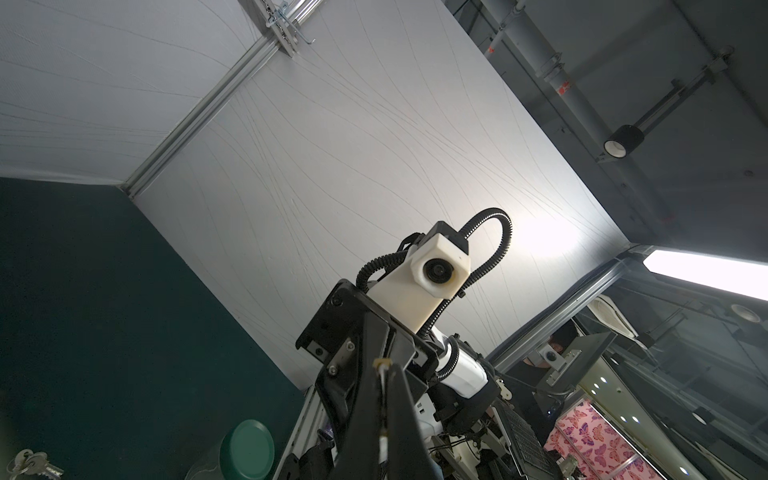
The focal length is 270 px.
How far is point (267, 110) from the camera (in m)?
0.74
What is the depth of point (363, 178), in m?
0.74
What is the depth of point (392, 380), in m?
0.08
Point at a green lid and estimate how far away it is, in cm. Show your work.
Pixel: (246, 454)
Edge pixels: (220, 449), (274, 449)
Size in the image = 274 − 220 = 54 px
True size ≈ 8.2 cm
Depth = focal length × true size ÷ size in the image = 270 × 8.2 ÷ 54 = 41.0 cm
